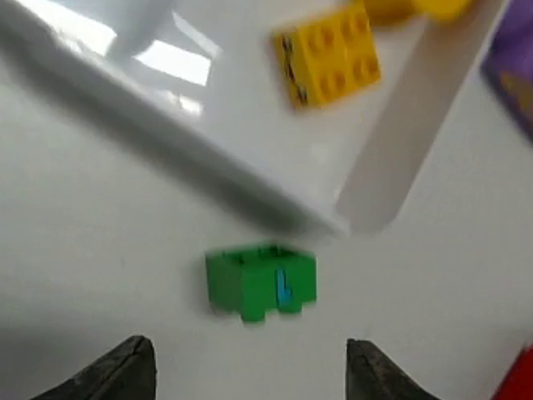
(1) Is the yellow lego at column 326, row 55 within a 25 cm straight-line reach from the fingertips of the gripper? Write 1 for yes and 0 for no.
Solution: 1
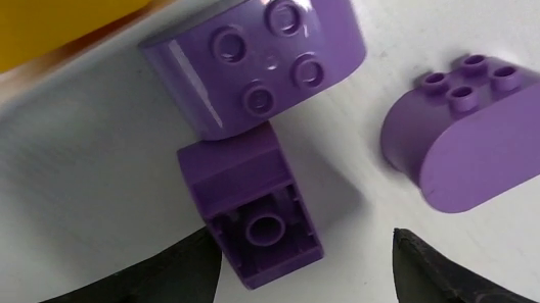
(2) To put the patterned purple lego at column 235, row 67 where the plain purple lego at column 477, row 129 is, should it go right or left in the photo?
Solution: right
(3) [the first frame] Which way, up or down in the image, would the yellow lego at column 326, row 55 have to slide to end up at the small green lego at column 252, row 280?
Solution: down
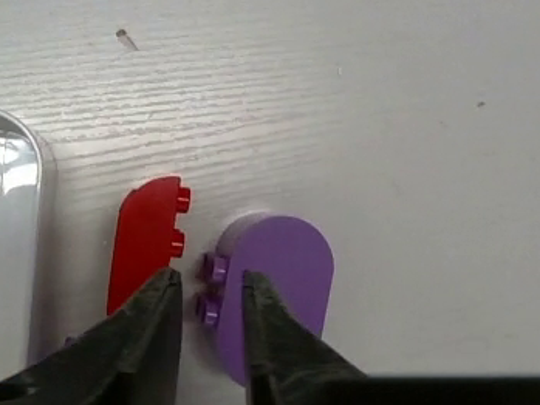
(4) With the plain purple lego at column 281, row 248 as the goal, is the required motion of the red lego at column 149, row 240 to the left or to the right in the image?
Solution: right
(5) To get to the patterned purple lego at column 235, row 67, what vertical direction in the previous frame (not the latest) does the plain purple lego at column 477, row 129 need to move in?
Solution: up
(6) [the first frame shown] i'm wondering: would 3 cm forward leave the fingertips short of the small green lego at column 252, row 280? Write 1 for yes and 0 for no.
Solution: 1
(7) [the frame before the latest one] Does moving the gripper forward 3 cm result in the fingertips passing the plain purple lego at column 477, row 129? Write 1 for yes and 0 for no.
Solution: 1
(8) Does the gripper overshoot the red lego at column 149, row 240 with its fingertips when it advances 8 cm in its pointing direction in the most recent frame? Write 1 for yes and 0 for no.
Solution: 1
